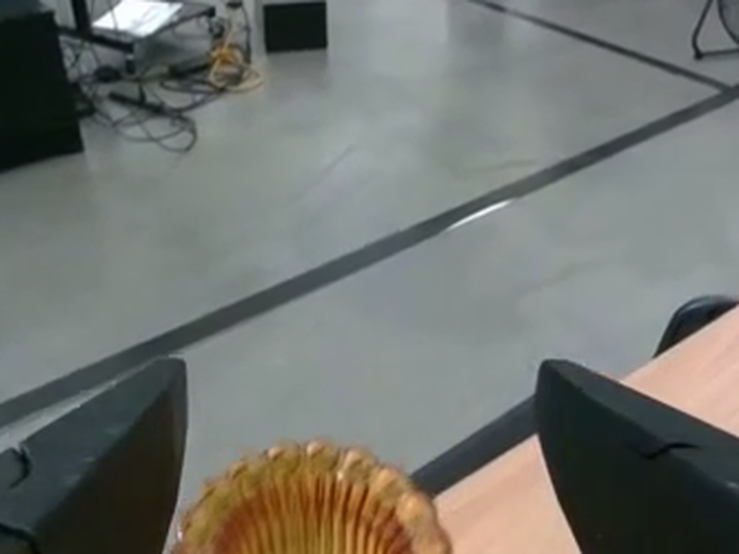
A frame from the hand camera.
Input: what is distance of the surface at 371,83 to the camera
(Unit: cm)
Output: approx. 283.5cm
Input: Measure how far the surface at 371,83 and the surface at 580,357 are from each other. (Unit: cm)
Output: approx. 155.9cm
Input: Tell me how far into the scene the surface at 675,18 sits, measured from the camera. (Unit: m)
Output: approx. 3.425m
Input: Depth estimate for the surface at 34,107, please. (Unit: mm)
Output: approx. 2203mm
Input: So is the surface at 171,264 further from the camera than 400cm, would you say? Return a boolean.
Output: false
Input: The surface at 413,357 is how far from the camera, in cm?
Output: approx. 167.2cm
